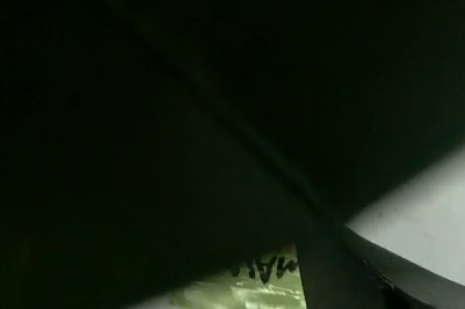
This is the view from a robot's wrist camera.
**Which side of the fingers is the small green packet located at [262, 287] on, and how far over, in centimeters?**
3.1 centimeters to the right.

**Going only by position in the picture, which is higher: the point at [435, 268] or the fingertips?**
The fingertips.

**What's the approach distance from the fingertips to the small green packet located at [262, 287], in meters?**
0.023 meters.

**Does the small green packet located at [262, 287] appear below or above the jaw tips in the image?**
Below.

